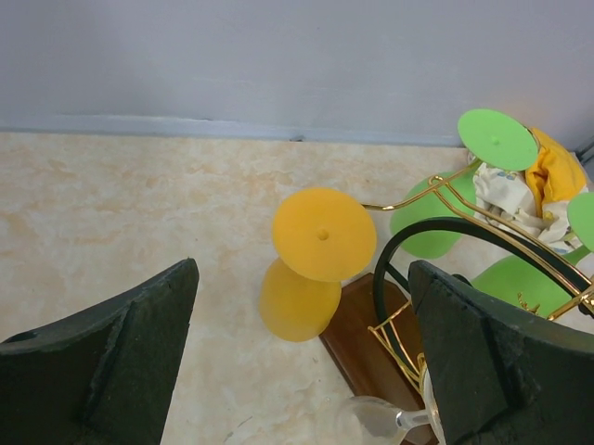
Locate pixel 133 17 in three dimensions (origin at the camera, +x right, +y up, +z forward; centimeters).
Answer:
(-21.1, 25.8, 44.8)

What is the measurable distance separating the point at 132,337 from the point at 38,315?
0.429m

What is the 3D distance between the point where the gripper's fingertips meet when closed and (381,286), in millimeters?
302

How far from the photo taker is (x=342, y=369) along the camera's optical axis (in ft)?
1.428

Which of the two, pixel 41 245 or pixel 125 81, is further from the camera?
pixel 125 81

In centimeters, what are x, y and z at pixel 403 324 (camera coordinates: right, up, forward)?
(13.6, -13.7, 48.5)

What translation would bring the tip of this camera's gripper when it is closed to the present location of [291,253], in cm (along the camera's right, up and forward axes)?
(-0.8, -0.1, 9.7)

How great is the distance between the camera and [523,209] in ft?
1.960

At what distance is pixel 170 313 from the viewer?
0.120m

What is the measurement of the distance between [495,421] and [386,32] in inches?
21.04

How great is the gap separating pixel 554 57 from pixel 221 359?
678mm

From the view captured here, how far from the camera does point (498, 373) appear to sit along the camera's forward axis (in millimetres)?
81

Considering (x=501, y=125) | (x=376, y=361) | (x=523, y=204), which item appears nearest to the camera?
(x=501, y=125)

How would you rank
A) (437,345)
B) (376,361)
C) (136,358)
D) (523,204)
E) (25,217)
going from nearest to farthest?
(136,358)
(437,345)
(376,361)
(25,217)
(523,204)

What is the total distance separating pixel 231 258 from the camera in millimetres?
503

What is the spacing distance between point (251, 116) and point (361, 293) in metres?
0.344

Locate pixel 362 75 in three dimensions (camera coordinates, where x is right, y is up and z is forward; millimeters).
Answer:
(95, 232, 567)

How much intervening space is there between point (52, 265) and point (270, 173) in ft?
1.066

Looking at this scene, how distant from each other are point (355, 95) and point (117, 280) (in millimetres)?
455

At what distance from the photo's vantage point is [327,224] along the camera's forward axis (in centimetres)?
26.2

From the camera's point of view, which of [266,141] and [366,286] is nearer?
[366,286]

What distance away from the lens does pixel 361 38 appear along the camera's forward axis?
51.3 cm

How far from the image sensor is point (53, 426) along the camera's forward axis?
2.68 inches

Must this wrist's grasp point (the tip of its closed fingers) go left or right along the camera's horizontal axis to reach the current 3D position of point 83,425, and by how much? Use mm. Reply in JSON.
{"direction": "left", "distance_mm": 46}

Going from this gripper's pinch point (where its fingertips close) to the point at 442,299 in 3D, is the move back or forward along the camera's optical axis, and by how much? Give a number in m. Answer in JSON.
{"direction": "back", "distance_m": 0.035}

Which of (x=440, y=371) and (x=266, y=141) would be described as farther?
(x=266, y=141)

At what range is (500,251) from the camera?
0.597m
